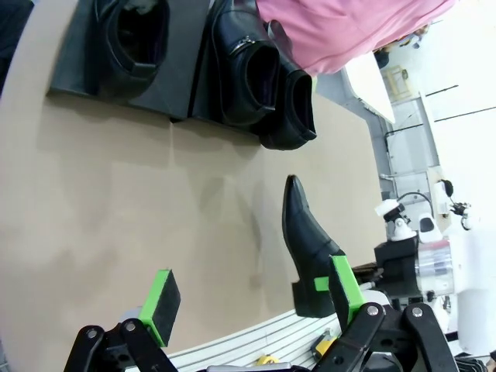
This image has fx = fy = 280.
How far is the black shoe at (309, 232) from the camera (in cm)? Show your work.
Physical size ≈ 23.9 cm
Edges: (302, 186), (323, 316)
Apparent size = √((323 - 302)² + (316 - 186)²) = 132 px
Depth = focal length · physical size / apparent size = 280 · 23.9 / 132 = 50.7 cm
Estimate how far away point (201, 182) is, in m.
0.49
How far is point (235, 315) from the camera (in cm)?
48.4
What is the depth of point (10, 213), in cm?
26.7
